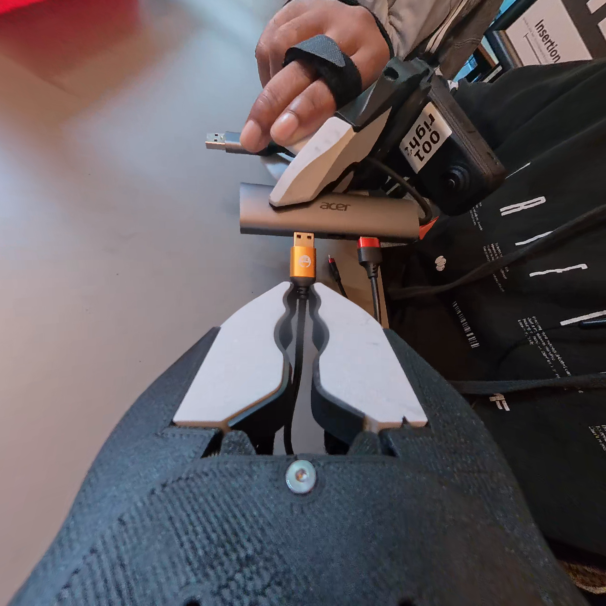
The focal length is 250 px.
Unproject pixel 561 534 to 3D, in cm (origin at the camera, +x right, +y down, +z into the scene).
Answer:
(18.7, 16.7, 18.4)

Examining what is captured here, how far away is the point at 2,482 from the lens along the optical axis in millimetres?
108

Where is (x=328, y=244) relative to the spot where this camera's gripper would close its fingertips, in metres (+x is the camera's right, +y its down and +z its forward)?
(0.027, -0.053, 0.127)

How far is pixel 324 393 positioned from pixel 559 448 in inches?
9.34

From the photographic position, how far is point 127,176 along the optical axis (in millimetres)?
180

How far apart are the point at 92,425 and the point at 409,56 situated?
1055mm

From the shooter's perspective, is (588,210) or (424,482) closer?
(424,482)

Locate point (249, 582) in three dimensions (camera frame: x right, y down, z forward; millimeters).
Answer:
(-8, 42, 38)

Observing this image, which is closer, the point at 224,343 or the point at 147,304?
the point at 224,343

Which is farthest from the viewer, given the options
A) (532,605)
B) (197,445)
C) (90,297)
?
(90,297)

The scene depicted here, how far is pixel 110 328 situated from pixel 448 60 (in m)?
1.023

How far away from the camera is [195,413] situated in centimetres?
6.5

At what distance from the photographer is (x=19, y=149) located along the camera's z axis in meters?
0.150

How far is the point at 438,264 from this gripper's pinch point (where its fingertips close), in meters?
0.219

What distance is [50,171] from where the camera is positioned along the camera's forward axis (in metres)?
0.155

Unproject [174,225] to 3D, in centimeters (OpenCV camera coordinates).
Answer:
(-9.4, -5.7, 18.7)

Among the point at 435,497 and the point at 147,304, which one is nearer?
the point at 435,497

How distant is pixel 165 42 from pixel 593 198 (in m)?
0.410

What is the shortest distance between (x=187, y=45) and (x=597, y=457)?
1.618ft

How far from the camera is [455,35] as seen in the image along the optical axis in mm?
689

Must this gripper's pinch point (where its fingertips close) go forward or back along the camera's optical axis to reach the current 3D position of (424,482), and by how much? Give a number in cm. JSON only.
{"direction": "back", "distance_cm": 9.5}

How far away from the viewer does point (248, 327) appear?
9.4cm

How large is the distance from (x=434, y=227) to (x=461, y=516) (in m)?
0.341

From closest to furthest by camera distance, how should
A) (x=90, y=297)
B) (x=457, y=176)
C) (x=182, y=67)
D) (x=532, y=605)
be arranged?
(x=532, y=605) < (x=90, y=297) < (x=457, y=176) < (x=182, y=67)

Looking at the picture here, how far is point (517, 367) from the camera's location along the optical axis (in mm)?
220

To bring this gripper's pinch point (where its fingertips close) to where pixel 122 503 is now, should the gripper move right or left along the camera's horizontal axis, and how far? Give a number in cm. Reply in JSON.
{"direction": "left", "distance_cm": 3.4}

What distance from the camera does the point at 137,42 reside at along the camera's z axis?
0.223 m
